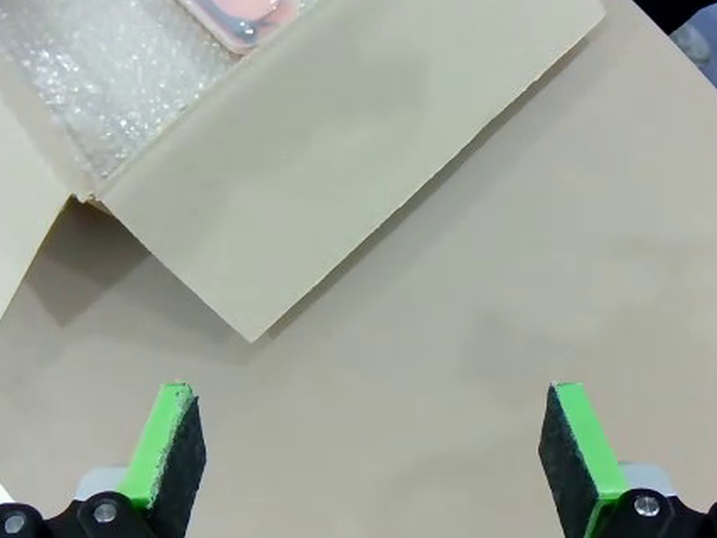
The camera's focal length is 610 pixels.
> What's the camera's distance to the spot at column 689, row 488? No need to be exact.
0.39 m
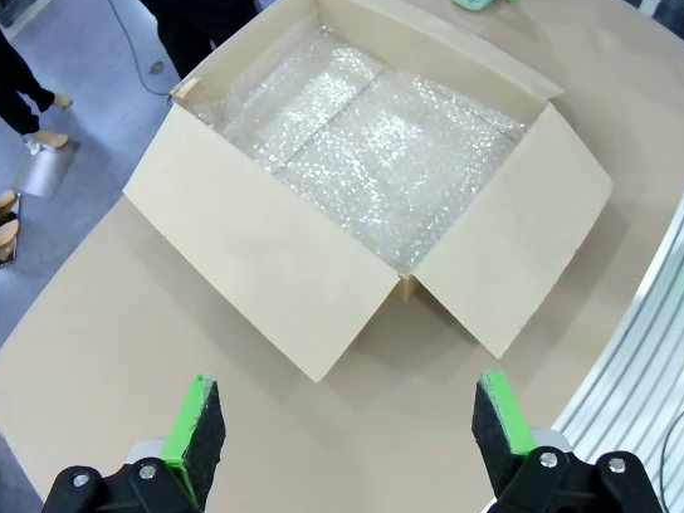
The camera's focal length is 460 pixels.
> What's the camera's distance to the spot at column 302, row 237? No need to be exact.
0.43 m
